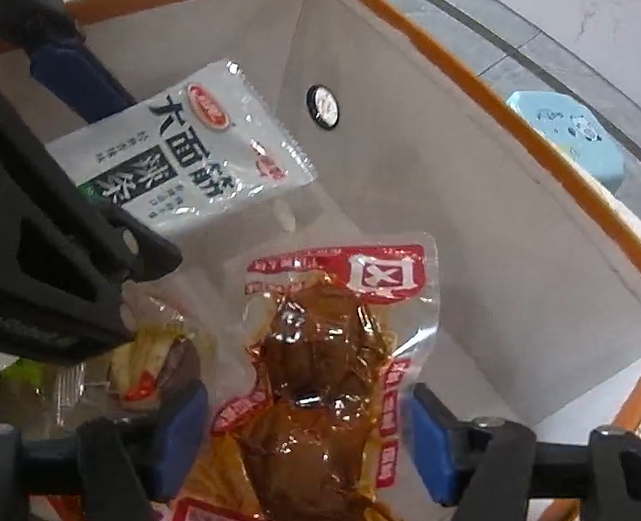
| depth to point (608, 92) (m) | 1.293 |
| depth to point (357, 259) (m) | 0.162 |
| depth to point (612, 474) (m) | 0.072 |
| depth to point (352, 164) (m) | 0.257 |
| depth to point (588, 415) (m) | 0.179 |
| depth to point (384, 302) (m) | 0.154 |
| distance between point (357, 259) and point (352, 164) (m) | 0.105 |
